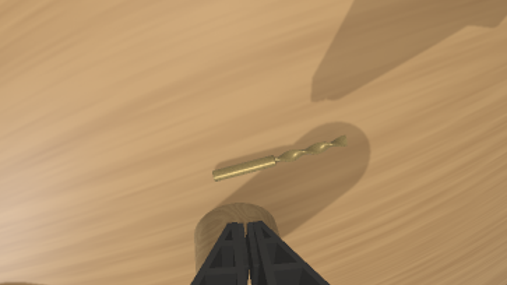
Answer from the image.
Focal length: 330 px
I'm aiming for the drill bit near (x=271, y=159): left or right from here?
right
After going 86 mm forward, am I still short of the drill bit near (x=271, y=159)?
nope
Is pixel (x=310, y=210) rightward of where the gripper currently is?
yep
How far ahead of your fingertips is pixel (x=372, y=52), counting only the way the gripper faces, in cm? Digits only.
4.4
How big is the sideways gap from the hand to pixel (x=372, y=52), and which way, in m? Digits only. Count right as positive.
0.058
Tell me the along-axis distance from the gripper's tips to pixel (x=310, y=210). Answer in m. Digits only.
0.043
